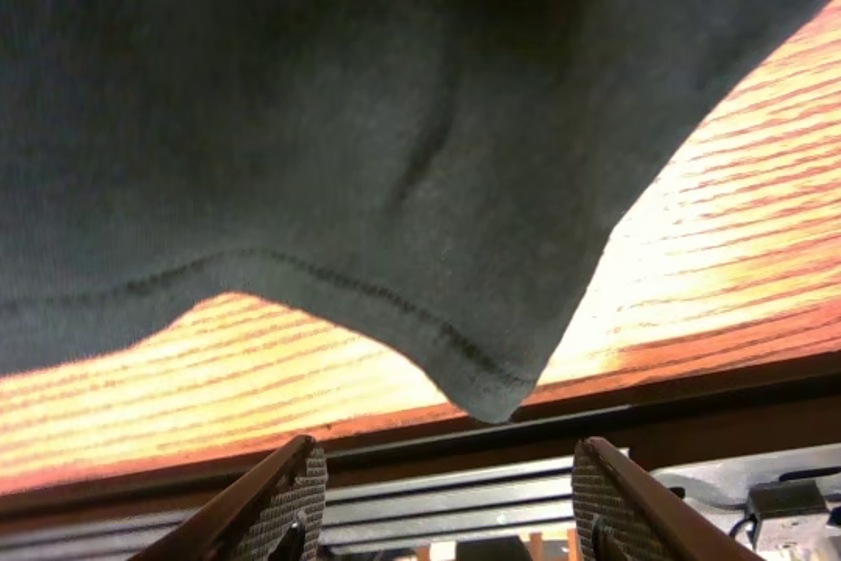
Estimate the distance between the camera and the black fabric at (x=377, y=162). Roughly is fine. Tell me briefly. Depth: 102 millimeters.
Which way in the onboard image, up or down, gets the tool pointing at the black fabric at (x=377, y=162)? Tell me briefly. The gripper should go up.
Is the black fabric at (x=377, y=162) located at the right of the gripper, in this picture? Write 1 for yes and 0 for no. 0
